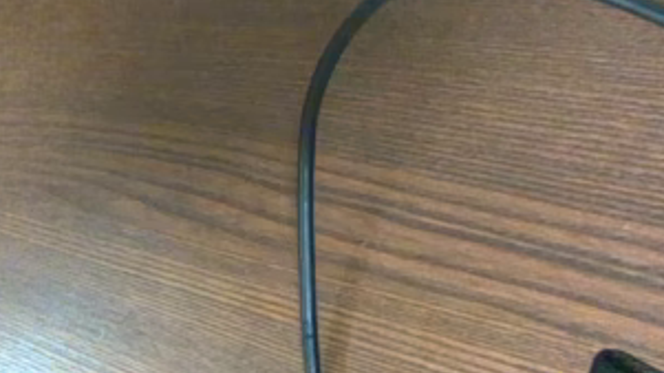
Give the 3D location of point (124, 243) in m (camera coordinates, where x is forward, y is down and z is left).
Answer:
(0.298, 0.024, 0.088)

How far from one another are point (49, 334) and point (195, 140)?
0.366ft

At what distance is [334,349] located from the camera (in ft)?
0.85

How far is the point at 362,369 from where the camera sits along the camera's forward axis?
0.838 feet

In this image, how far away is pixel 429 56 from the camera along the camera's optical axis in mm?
255

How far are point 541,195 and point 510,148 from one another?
18mm

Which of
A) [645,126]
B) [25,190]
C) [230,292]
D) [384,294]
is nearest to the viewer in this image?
[645,126]

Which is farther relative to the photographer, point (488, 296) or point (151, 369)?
point (151, 369)

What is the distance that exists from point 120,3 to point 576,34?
0.19 m

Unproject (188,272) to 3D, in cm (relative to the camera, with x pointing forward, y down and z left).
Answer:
(28.5, 3.4, 5.8)

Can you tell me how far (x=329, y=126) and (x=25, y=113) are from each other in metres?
0.16

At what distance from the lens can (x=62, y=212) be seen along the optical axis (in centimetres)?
31.3

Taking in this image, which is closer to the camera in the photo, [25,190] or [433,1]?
[433,1]

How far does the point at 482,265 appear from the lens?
0.24m

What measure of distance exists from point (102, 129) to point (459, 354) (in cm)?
17.5

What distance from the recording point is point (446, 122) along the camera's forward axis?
25.1 centimetres

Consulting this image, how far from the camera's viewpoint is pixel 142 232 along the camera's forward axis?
11.62 inches

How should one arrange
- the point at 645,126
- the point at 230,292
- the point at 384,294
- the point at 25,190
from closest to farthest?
1. the point at 645,126
2. the point at 384,294
3. the point at 230,292
4. the point at 25,190

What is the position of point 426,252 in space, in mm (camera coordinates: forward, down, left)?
(250, 22, -31)

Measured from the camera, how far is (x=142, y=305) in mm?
292

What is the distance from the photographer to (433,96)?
25.4 cm

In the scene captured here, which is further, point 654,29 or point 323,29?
point 323,29
